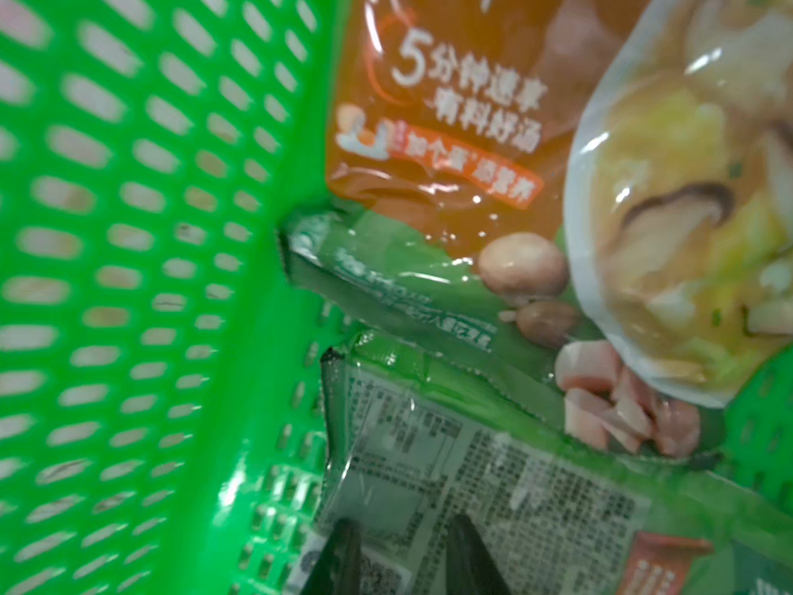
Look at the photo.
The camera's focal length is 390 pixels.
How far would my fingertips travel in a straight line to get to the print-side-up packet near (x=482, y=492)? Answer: ~0.023 metres
